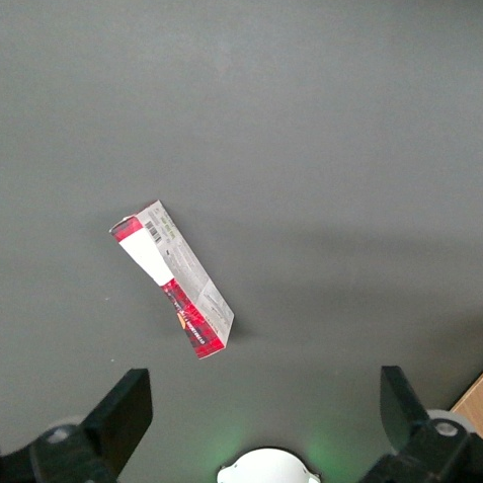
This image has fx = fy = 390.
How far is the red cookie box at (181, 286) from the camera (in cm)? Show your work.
Real span ~ 21.1 cm
Edge pixels: (134, 215), (223, 349)
Apparent span = sqrt((223 - 134)**2 + (349 - 215)**2) = 161 px
Depth = focal length * real span / apparent span = 390 * 21.1 / 161 = 51.1 cm
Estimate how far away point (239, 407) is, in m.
0.684
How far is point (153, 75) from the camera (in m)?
0.525
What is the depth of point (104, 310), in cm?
63.0
